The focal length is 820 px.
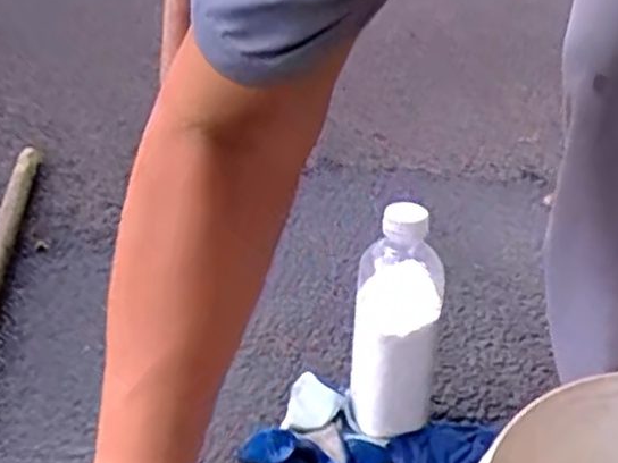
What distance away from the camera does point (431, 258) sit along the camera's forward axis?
0.73m

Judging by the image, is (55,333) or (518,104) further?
(518,104)

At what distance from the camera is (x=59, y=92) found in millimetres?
1491

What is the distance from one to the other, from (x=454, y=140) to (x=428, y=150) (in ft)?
0.18

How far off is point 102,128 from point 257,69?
3.599ft

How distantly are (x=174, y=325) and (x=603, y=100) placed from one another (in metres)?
0.27

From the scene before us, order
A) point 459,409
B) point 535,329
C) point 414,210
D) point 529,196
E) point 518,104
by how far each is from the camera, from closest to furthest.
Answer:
point 414,210
point 459,409
point 535,329
point 529,196
point 518,104

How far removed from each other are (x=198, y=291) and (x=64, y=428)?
1.603ft

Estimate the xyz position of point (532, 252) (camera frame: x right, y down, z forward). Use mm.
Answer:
(289, 27, 1053)

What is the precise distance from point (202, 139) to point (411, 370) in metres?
0.43

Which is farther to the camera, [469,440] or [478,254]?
[478,254]

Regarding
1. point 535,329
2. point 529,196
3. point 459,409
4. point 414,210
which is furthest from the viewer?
point 529,196

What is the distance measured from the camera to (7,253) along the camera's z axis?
1046mm

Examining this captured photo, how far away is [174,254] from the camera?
395 mm

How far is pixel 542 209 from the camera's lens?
1.16 meters

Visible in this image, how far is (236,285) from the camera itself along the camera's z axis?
16.24 inches

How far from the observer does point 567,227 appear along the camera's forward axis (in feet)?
1.70

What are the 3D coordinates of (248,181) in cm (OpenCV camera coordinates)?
(-3.0, -2.5, 40.1)

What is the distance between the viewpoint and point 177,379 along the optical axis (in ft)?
1.29

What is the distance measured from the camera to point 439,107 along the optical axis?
4.806 ft

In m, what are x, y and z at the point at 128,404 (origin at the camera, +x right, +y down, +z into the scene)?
(-0.086, 0.083, 0.392)

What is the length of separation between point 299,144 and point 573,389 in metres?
0.24
